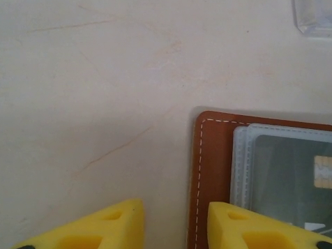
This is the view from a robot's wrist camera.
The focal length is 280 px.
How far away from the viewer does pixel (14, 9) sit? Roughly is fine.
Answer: approx. 9 centimeters
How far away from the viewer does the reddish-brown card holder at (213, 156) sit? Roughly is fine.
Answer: approx. 10 centimeters
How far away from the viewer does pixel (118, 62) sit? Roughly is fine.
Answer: approx. 10 centimeters
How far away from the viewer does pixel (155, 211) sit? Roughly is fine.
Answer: approx. 10 centimeters
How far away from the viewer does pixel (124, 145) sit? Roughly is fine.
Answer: approx. 9 centimeters
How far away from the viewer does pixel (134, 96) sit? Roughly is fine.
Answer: approx. 10 centimeters
